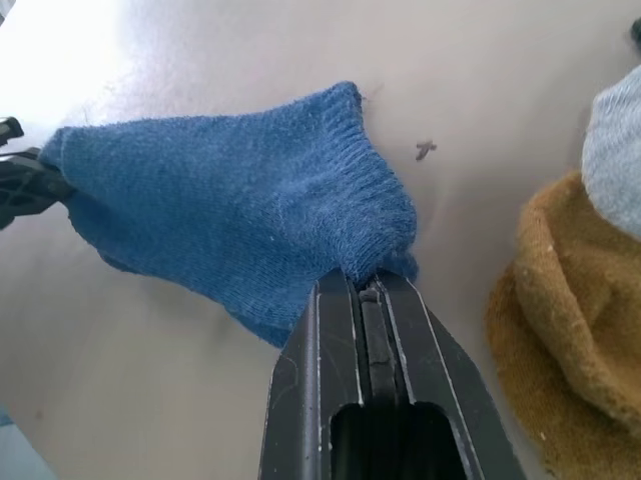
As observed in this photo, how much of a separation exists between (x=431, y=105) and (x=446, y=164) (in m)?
0.027

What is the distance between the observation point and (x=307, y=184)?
0.393ft

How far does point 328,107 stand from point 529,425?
111 millimetres

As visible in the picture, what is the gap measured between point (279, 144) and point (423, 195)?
0.175 ft

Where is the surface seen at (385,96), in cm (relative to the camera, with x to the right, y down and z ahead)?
(2.9, -5.9, 16.2)

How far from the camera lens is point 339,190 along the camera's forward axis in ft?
0.361

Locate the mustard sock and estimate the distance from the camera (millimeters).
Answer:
[561,339], 95 millimeters

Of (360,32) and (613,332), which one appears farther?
(360,32)

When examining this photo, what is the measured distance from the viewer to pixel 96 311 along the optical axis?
204 mm

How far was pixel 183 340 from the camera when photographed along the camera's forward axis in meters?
0.172

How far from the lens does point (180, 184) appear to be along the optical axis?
149 millimetres

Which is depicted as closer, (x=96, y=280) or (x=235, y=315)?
(x=235, y=315)

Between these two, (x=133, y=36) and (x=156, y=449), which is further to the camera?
(x=133, y=36)

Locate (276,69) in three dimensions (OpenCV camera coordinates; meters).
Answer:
(-0.019, -0.087, 0.200)

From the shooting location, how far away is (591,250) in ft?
0.308

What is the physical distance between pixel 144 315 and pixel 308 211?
4.64 inches

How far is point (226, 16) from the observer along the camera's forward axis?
0.238 m

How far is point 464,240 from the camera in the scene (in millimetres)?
126
